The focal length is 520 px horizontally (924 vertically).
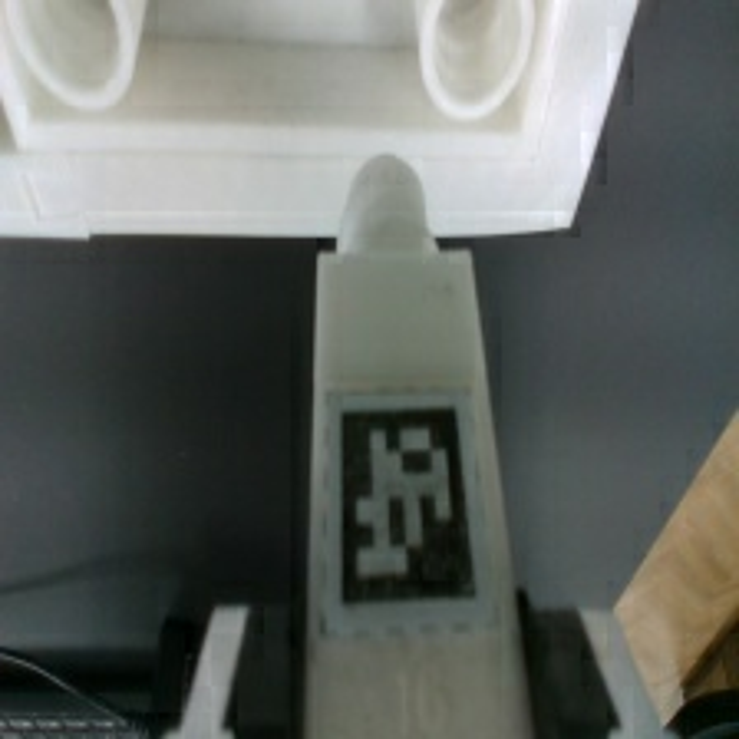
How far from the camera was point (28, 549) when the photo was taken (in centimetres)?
33.8

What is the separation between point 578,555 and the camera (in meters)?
0.393

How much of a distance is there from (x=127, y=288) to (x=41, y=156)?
0.245 ft

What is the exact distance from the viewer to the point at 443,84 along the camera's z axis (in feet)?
0.534

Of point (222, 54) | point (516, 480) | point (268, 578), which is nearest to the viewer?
point (222, 54)

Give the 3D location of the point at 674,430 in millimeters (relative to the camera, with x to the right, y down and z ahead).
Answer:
(182, 23, 318)

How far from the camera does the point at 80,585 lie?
0.366 meters

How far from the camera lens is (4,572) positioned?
13.81 inches

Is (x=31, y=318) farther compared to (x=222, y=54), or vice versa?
(x=31, y=318)

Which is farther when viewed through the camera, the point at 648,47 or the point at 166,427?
the point at 166,427

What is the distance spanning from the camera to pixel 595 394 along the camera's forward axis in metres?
0.295

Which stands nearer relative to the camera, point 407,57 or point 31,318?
point 407,57

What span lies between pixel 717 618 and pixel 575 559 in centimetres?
216.4

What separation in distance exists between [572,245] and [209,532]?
243 mm

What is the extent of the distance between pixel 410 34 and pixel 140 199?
97 millimetres

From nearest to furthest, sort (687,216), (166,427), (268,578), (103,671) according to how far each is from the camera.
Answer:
(687,216)
(166,427)
(268,578)
(103,671)

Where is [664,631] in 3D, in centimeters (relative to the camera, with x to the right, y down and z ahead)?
(117.0, 60.9, 211.1)

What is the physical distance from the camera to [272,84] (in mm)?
174

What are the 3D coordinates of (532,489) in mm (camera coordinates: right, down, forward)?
(103, 47, 342)

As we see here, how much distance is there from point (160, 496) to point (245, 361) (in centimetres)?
9.7

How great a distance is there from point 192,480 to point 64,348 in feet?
0.281

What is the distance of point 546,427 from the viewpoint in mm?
308

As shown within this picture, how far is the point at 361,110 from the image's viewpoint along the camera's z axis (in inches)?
6.84
